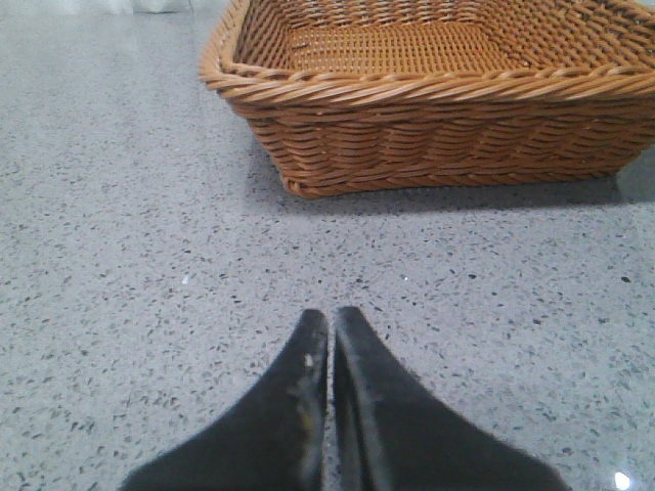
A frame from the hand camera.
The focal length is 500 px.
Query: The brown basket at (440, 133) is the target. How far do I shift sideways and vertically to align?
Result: 48 mm right, 35 mm up
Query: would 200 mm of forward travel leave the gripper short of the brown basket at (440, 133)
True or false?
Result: false
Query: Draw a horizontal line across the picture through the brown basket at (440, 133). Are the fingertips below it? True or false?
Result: true
